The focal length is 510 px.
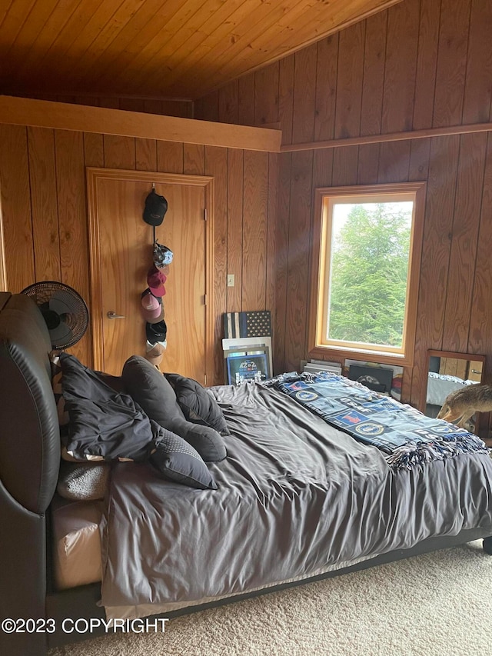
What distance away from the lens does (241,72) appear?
4316 millimetres

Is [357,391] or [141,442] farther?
[357,391]

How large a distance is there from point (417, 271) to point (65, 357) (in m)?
2.72

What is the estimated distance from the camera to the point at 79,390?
79.8 inches

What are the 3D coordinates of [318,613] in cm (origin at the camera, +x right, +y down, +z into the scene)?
(30, 116, 209)

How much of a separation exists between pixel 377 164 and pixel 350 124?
391mm

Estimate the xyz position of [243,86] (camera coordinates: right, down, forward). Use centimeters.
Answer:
(-2, -208, 442)

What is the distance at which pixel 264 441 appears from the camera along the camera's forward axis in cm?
250

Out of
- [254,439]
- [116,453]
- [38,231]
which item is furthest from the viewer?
[38,231]

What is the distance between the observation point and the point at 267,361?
4.52 meters

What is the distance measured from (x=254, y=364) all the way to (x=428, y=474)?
2349 mm

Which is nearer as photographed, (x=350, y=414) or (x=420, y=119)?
(x=350, y=414)

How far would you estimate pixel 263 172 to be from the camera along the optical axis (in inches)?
171

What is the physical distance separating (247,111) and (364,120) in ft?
3.45

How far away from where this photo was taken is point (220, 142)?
413cm

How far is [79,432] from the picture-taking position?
5.99 feet

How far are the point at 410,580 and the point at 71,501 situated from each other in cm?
153

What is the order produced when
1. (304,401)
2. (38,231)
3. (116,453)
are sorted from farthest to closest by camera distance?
(38,231), (304,401), (116,453)

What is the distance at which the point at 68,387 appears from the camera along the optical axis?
201cm

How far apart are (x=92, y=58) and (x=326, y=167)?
6.30 feet

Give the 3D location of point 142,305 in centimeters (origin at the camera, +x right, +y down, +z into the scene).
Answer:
(-80, -17, 399)

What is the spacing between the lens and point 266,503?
6.50ft
